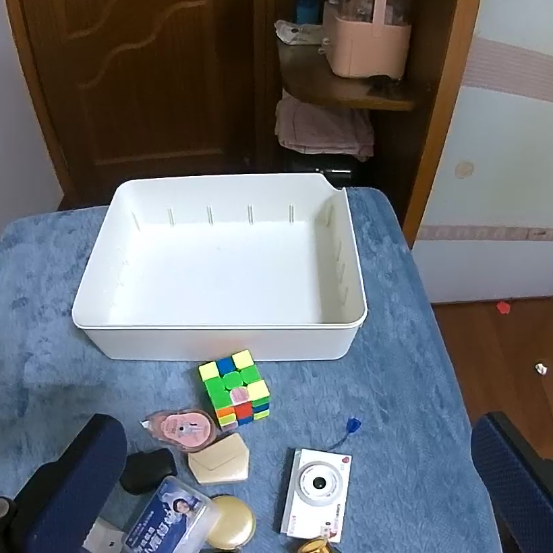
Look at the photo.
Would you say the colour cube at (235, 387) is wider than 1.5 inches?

Yes

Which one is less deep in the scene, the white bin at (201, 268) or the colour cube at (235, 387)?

The colour cube

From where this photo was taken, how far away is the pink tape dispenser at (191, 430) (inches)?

Around 15.4 inches

